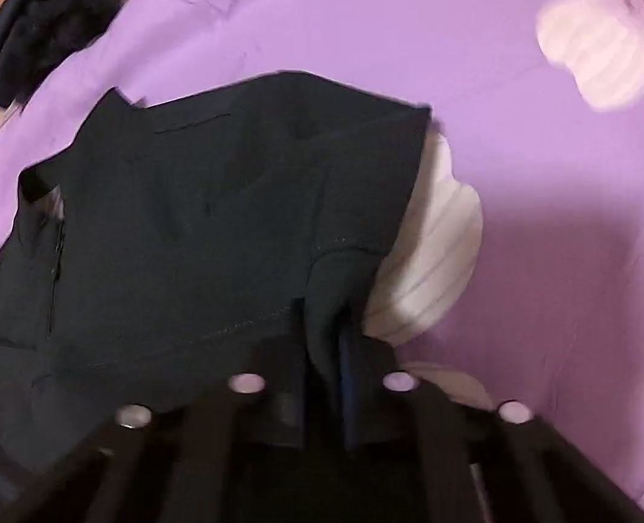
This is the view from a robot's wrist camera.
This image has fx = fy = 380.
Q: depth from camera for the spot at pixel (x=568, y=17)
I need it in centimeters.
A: Roughly 13.8 centimeters
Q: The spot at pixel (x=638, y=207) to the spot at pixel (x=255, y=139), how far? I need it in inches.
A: Roughly 6.9 inches
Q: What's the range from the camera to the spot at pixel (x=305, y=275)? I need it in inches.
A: Roughly 5.9 inches
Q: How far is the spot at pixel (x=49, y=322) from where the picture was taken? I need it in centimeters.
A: Roughly 23.3 centimeters
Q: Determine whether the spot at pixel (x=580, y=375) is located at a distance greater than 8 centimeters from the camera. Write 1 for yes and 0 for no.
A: 1
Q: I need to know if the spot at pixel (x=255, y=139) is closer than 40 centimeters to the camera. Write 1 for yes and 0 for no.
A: 1
